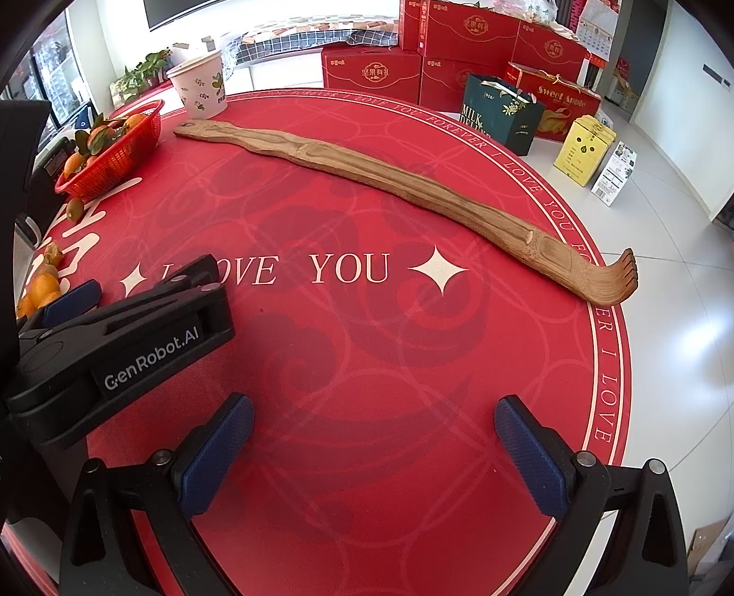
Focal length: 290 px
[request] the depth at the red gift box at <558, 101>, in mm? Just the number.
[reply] 848
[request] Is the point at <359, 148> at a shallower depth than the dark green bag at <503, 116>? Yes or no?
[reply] yes
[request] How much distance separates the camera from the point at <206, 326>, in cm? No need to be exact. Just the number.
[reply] 8
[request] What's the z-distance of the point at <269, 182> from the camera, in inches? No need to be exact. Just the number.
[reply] 7
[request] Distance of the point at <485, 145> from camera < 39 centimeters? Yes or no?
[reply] yes
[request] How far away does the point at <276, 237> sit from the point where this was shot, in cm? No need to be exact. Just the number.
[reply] 16
